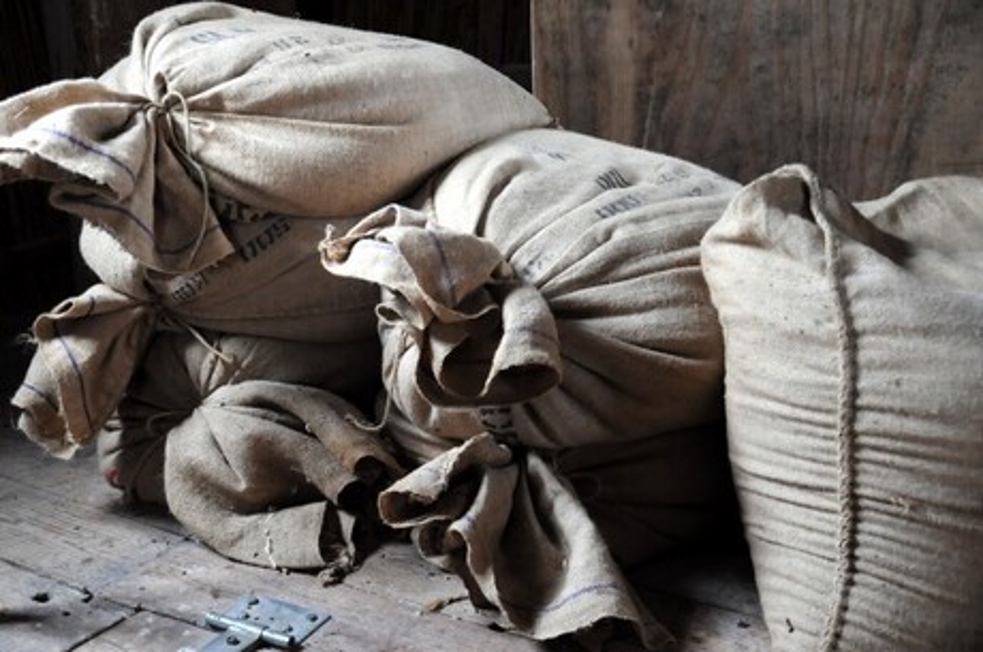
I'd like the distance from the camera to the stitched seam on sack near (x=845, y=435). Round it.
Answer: about 230 cm
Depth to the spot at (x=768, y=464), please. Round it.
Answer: about 242 cm
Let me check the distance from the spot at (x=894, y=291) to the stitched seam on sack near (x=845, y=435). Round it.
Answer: about 19 cm
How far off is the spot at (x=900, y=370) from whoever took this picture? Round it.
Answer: about 226 cm
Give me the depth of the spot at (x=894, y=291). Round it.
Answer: about 229 cm
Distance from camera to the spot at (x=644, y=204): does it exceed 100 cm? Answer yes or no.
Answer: yes
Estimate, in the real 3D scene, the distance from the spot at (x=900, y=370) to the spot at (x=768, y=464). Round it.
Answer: about 24 cm
